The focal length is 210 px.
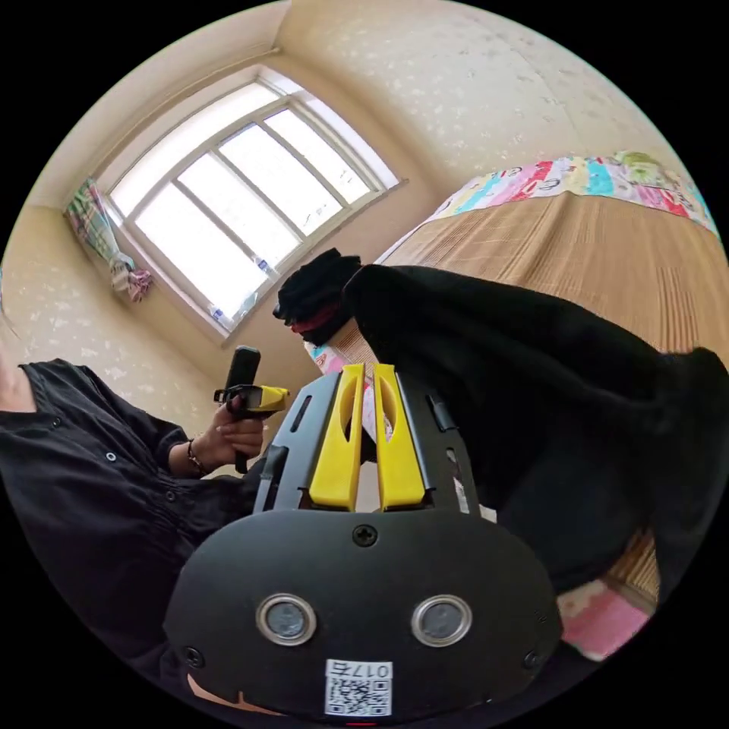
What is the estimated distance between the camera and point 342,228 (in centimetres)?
131.2

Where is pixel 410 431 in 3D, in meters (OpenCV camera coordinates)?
(0.017, 0.023, 0.080)

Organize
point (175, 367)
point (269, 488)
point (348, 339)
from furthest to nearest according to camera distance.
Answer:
point (175, 367), point (348, 339), point (269, 488)

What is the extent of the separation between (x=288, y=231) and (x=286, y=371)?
3.475 feet

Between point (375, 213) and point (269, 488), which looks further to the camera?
point (375, 213)

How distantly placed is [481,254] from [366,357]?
1.302ft

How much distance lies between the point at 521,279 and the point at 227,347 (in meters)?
1.612

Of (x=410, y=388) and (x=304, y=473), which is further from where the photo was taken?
(x=410, y=388)

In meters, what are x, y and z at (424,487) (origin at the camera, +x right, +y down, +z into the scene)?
(0.019, 0.037, 0.061)

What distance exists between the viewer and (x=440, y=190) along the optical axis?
4.444 ft

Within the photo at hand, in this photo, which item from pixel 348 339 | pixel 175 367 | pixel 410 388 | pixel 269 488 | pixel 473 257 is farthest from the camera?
pixel 175 367

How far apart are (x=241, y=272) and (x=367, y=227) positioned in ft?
3.228

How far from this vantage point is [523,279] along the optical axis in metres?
0.303

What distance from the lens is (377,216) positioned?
1346mm

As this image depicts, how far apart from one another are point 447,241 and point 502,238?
24.2 centimetres

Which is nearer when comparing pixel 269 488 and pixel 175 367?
pixel 269 488

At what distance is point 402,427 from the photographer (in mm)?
82

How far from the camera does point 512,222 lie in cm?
43.6

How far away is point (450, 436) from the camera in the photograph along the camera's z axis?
0.252ft

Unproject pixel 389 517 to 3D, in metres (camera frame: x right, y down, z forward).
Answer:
(0.006, 0.038, 0.048)

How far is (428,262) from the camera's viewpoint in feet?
2.002

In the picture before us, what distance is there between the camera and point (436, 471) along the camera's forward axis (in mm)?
65

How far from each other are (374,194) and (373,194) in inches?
1.95
